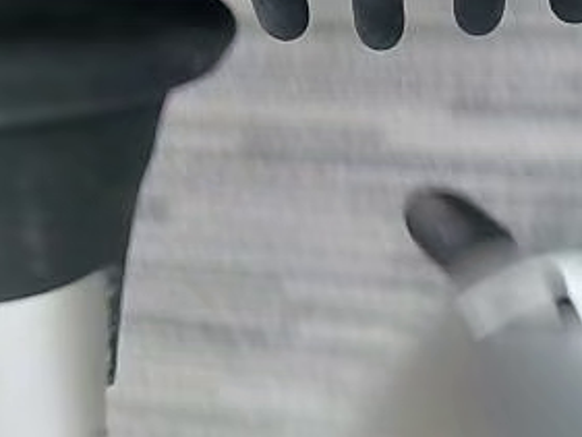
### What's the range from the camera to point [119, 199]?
approx. 7.5 cm

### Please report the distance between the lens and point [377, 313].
approx. 63.2 cm

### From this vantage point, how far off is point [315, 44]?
approx. 64.3 cm

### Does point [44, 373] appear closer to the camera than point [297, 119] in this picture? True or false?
true

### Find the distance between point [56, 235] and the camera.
approx. 6.5 cm

